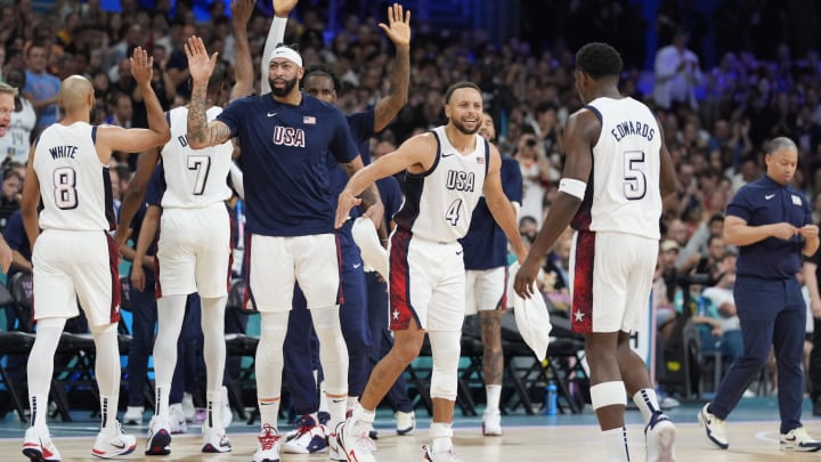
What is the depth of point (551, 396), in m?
27.02
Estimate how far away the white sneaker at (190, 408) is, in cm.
2356.2
